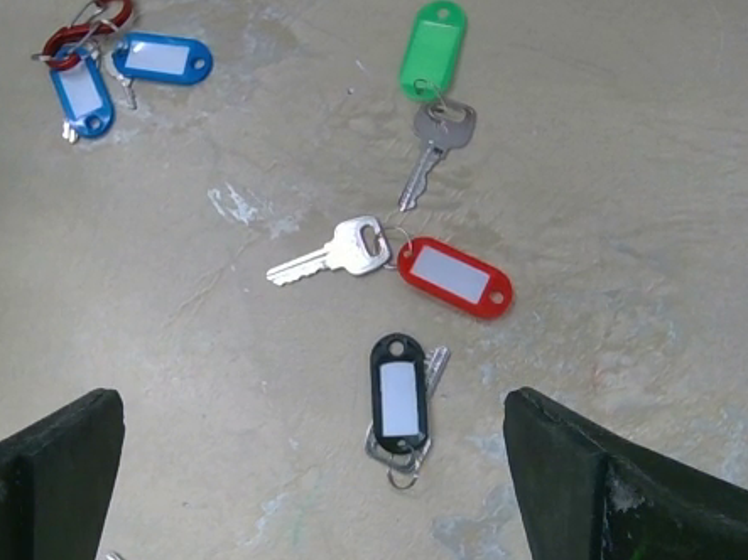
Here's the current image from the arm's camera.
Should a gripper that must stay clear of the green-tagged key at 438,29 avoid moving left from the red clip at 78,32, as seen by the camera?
no
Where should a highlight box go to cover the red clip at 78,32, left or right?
left
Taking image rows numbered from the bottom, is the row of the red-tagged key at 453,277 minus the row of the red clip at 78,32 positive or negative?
negative
